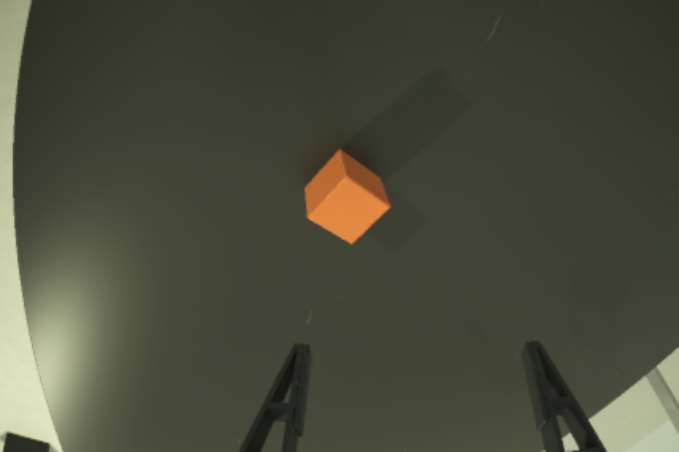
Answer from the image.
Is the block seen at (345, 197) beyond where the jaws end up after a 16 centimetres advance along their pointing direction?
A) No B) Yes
A
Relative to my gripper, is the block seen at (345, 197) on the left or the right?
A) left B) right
A
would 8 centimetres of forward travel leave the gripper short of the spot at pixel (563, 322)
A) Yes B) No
A
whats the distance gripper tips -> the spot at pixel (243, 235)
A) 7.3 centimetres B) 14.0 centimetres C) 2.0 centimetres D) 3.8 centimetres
B
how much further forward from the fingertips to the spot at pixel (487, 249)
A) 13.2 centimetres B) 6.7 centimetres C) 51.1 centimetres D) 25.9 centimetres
A
